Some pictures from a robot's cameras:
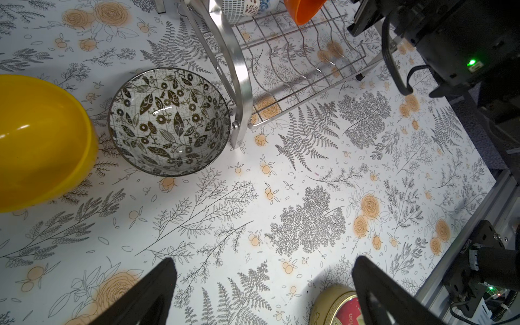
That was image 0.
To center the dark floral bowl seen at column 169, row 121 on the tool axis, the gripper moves 0.122 metres to the left and 0.024 metres up.
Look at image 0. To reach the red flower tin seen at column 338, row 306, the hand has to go right.
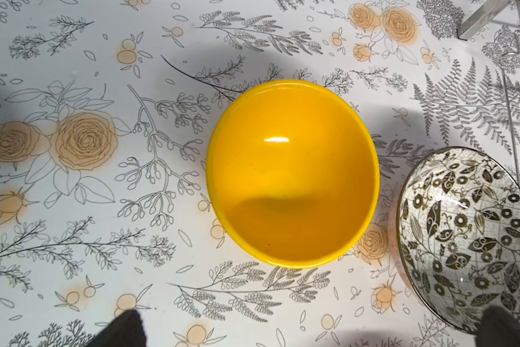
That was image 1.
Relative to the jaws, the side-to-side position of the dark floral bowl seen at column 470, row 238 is 0.134 metres to the right.
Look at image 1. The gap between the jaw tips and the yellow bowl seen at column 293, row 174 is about 0.164 metres.
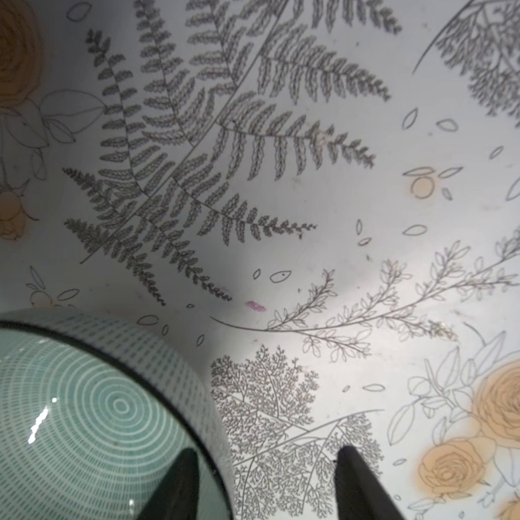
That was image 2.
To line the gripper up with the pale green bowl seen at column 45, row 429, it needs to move 0.093 metres to the left.
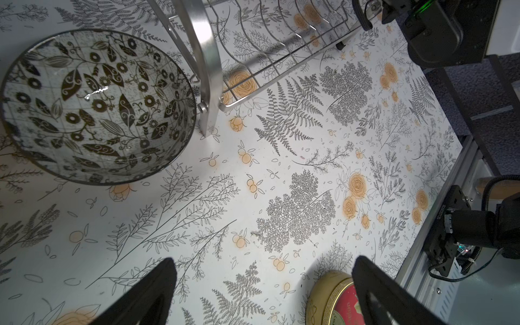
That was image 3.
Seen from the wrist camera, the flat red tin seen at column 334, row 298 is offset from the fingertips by 0.083 metres to the right.
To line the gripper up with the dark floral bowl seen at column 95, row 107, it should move 0.157 metres to the left and 0.053 metres up.
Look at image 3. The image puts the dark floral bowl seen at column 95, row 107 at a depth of 0.171 metres.
